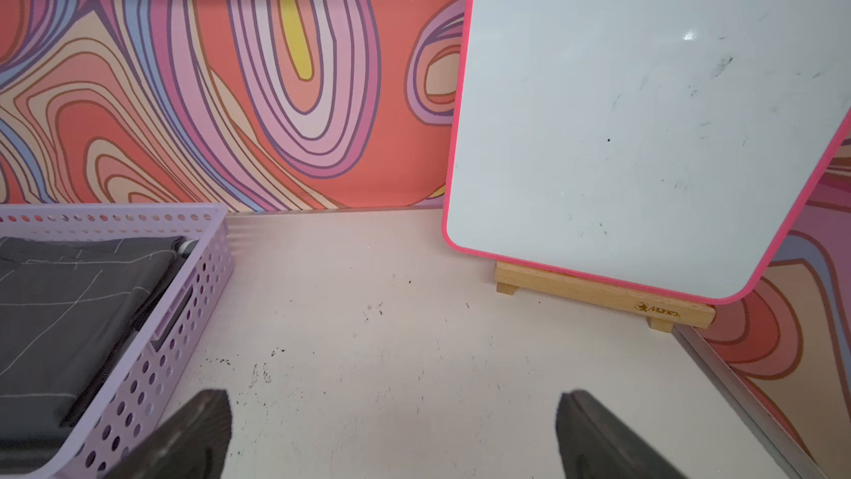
To center on the whiteboard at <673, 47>, the arm must translate right.
The gripper is lined up with the basket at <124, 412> once it moves 192 mm to the left and 127 mm down.
For alignment with the cloth at <36, 309>, the direction of travel is left.
